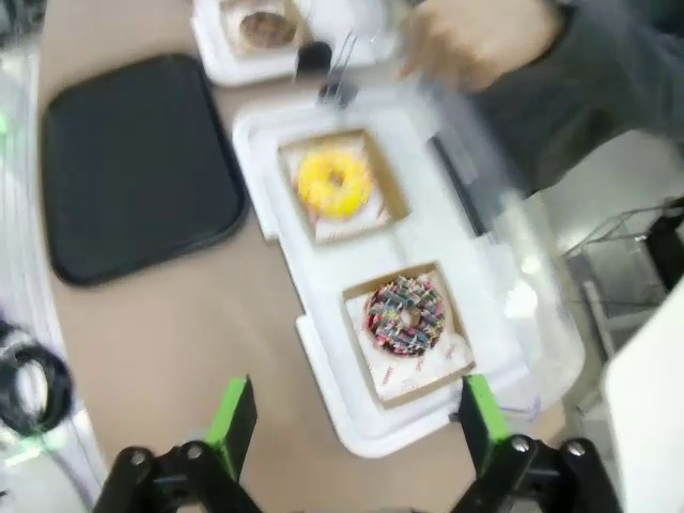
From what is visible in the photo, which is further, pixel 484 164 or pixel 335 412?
pixel 335 412

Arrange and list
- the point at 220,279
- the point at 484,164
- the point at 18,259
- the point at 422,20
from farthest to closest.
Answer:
1. the point at 18,259
2. the point at 220,279
3. the point at 484,164
4. the point at 422,20

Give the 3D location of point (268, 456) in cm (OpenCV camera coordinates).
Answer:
(-8.2, 21.5, 38.9)

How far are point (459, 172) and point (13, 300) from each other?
670 mm

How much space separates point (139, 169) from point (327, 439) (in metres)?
0.405

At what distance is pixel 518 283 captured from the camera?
31.4cm

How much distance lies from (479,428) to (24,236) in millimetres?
705

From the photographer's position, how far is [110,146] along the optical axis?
0.437m

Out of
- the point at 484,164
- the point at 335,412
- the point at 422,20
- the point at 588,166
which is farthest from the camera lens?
the point at 588,166

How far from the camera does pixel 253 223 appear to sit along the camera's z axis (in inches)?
17.87

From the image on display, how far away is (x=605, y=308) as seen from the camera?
1.551 meters

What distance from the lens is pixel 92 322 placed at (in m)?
0.379

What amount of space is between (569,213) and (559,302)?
1685 millimetres

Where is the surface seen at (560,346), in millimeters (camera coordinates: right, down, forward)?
(199, 75, 308)

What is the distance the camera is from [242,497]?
8.5 centimetres

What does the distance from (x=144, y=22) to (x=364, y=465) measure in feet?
2.438

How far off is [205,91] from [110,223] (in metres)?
0.226

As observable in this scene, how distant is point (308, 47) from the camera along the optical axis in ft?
1.540

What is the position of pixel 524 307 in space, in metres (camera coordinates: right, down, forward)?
(0.160, 0.038, 0.312)

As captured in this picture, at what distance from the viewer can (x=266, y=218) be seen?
43.2 centimetres

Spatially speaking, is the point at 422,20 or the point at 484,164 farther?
the point at 484,164

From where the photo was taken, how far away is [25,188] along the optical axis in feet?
1.676
